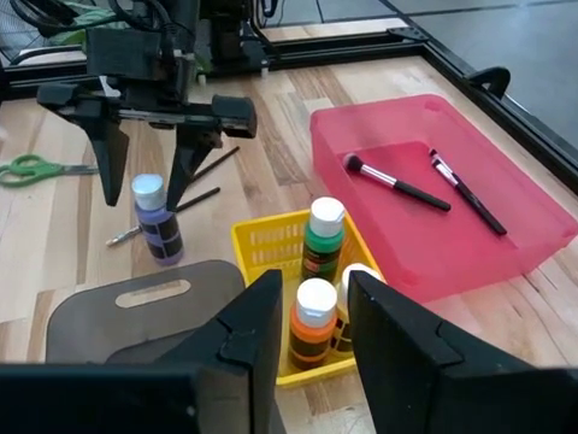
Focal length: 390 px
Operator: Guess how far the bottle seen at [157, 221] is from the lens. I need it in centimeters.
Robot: 34.6 cm
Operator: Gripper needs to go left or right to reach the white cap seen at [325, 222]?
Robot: right
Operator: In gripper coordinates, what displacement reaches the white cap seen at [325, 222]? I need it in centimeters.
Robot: 2.5 cm to the right, 5.8 cm down, 19.6 cm forward
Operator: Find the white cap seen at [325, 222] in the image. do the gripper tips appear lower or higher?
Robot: lower
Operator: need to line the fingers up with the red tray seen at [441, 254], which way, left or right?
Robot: right
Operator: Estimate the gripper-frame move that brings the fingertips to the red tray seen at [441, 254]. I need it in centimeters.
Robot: 16.2 cm to the right, 12.9 cm down, 28.4 cm forward
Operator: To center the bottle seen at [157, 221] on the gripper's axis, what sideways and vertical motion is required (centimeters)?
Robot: 12.0 cm to the left, 6.9 cm down
